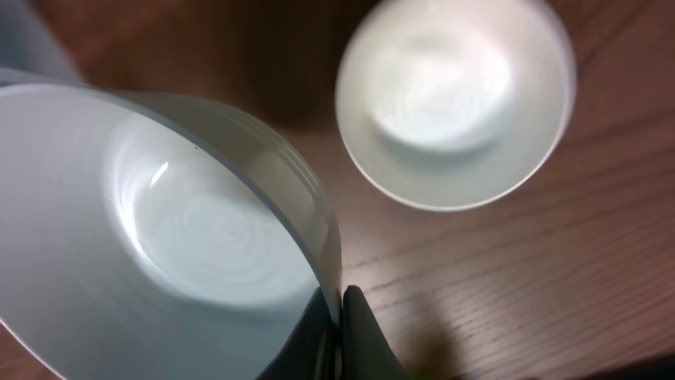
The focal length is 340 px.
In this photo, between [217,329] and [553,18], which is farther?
[553,18]

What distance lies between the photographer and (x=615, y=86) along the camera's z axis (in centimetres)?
20.5

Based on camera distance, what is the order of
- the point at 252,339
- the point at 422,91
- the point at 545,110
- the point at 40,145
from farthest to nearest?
the point at 422,91 > the point at 545,110 > the point at 252,339 > the point at 40,145

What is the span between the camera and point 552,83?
7.49 inches

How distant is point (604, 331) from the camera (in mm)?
239

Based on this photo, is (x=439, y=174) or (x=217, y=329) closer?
(x=217, y=329)

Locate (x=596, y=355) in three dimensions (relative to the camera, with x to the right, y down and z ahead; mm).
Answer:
(188, 120, 243)

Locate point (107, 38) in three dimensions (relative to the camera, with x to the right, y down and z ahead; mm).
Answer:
(-170, -112, 253)

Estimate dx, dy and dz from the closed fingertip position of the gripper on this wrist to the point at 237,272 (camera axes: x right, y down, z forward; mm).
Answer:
(-41, 1, 50)

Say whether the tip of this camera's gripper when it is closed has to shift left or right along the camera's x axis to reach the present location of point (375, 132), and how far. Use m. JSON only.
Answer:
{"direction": "right", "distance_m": 0.028}

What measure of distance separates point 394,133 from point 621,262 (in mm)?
174

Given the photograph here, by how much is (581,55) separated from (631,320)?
0.18 metres

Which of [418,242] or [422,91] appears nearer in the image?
[422,91]

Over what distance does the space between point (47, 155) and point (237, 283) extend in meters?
0.08

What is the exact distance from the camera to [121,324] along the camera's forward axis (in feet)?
0.45

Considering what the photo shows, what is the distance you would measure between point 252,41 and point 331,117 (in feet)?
0.25

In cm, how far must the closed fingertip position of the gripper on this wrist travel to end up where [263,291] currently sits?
6.1

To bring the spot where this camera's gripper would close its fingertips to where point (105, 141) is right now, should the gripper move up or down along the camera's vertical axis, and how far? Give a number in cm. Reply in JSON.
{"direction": "up", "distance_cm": 5.2}

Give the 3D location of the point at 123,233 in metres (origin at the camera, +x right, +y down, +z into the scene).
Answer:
(-0.089, 0.019, 0.144)

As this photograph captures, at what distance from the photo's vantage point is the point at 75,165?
0.13 m

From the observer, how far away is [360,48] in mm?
221

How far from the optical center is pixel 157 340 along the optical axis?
138 millimetres

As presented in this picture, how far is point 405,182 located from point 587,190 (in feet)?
0.40

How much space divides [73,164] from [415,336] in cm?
24.4

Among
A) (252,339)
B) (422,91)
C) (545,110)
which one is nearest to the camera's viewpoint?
(252,339)

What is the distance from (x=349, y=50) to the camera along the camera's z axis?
22.3 centimetres

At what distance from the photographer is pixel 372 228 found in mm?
251
